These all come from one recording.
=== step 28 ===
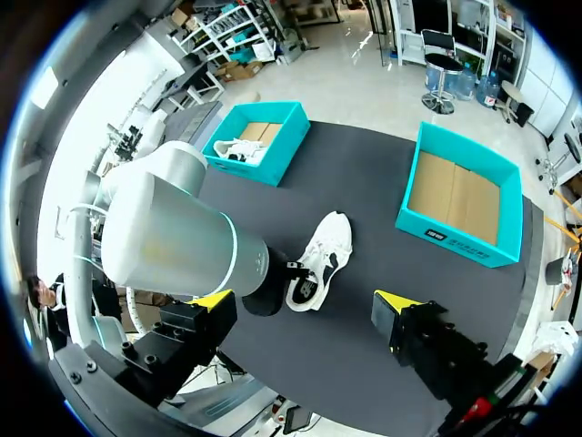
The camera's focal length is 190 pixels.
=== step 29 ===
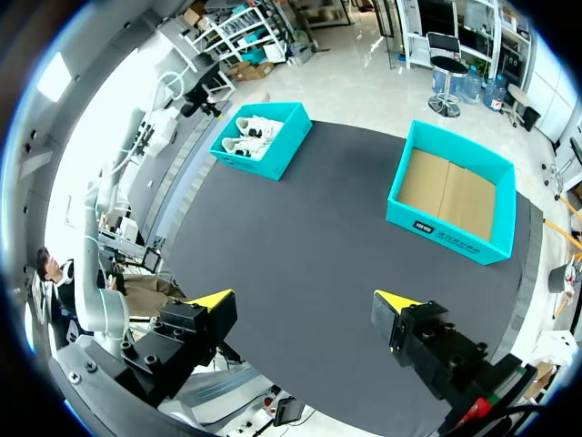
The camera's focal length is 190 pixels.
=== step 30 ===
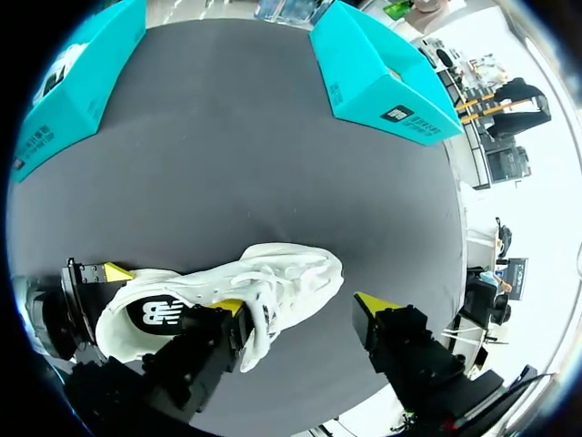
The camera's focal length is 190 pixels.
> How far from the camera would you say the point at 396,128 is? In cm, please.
35.7
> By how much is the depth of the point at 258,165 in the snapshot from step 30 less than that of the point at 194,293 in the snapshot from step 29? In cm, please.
47.4
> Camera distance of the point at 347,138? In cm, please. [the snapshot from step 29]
67.2
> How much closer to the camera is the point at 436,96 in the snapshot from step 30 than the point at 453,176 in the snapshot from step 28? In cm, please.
9.5
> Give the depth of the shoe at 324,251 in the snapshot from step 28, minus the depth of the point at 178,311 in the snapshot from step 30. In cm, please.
31.5
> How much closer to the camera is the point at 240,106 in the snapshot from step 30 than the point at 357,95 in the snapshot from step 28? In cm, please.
146.7
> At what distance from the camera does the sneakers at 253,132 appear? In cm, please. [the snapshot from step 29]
77.3
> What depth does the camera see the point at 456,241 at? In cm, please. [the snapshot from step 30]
53.1
